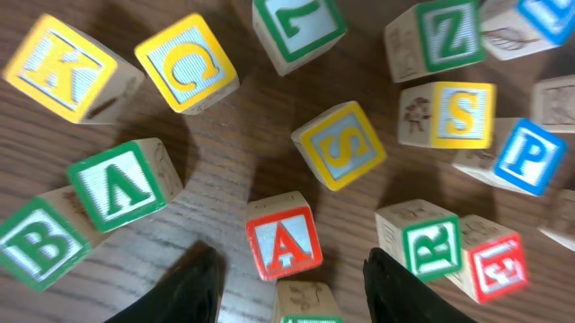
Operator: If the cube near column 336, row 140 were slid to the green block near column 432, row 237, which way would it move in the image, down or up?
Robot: Down.
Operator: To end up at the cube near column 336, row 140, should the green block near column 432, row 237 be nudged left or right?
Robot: Left.
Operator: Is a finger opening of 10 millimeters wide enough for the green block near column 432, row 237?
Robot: No.
